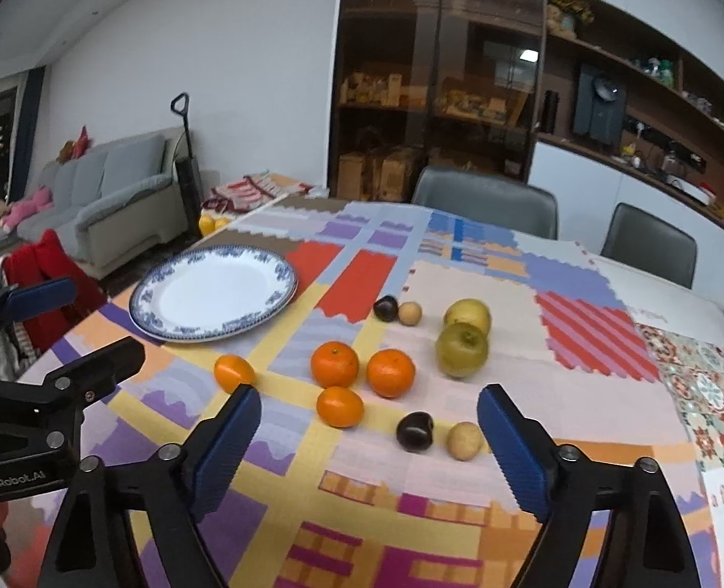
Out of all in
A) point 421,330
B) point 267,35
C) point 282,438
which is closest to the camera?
point 282,438

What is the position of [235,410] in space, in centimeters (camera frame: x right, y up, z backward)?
(-4.3, -3.9, -9.5)

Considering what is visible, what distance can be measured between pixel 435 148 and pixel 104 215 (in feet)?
5.721

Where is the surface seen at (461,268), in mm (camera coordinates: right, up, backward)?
(153, 40, -469)

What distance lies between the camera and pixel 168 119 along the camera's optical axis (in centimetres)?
170.8

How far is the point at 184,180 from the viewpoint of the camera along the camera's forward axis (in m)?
1.664

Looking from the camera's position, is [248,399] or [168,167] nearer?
[248,399]

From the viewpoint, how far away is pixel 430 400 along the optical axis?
0.833 ft

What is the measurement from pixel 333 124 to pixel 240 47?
0.976 metres

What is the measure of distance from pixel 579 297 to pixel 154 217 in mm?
2180

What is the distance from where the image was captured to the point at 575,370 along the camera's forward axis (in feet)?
0.936

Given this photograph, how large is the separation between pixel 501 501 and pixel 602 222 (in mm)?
1249

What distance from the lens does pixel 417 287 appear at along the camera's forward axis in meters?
0.410

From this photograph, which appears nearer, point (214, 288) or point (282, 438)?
point (282, 438)

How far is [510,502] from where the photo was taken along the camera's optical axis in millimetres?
171

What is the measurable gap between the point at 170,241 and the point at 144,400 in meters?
2.273

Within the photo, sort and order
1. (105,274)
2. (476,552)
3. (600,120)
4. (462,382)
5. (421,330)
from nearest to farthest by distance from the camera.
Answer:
(476,552)
(462,382)
(421,330)
(600,120)
(105,274)

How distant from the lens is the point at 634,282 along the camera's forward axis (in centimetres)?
50.1

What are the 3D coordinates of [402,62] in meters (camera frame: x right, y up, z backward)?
(0.165, 0.973, -1.061)

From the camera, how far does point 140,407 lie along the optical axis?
0.213 metres

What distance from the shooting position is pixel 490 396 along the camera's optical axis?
102mm

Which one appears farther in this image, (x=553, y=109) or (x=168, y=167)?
(x=168, y=167)

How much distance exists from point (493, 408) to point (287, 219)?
1.854ft
